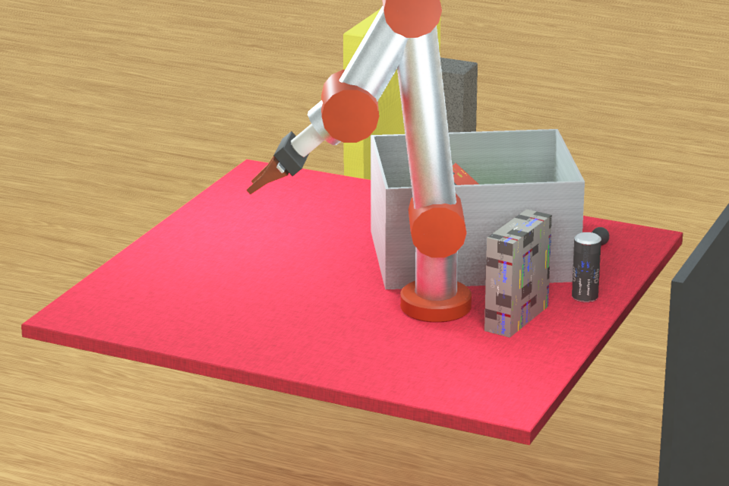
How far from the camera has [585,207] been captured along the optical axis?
6.36 meters

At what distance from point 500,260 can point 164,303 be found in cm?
69.2

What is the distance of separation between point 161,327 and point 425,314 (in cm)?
51.6

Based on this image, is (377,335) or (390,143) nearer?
(377,335)

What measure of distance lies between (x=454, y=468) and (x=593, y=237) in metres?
1.01

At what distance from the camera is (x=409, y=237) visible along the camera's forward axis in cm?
412.7

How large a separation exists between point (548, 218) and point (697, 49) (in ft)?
12.86

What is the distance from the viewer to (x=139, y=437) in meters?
5.03

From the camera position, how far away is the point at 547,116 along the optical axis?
7096 mm

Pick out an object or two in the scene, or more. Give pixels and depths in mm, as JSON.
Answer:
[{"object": "box", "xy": [517, 272], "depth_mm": 3933}]

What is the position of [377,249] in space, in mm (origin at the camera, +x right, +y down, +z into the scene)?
(28, 13, 4298)

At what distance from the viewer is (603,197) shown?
6427mm

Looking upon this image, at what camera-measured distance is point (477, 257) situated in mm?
4159

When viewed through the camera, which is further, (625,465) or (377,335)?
(625,465)

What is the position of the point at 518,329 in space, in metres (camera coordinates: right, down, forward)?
(0.298, 0.167, 3.992)

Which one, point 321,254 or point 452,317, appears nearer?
point 452,317

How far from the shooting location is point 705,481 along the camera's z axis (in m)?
3.82

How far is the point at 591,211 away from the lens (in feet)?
20.76
